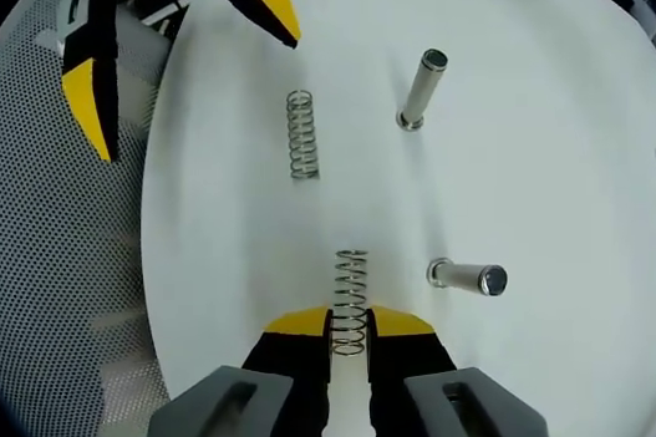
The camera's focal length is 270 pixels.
### Set the gripper width for the spring seen at x=351, y=280: how wide is it?
0.7 inches

### What's the camera depth reading for the bench seen at x=542, y=125?
6.1 inches

### Give me the depth of the spring seen at x=351, y=280.
5.3 inches

